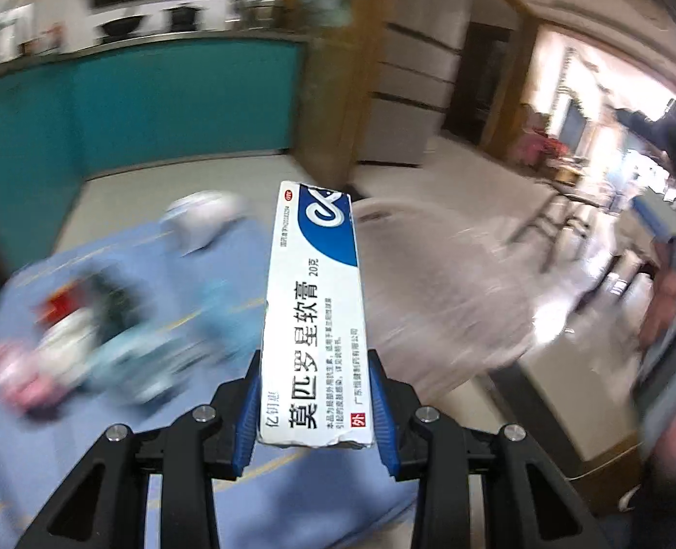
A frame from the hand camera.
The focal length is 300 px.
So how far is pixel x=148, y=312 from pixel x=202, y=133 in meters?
About 1.56 m

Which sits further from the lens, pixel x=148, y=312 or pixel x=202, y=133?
Pixel x=202, y=133

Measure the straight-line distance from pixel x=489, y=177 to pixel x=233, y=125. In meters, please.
About 2.37 m

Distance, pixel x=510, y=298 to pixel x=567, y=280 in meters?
About 1.64 m

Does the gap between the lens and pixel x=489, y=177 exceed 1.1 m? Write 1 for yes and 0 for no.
1

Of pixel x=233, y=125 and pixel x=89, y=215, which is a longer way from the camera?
Pixel x=233, y=125

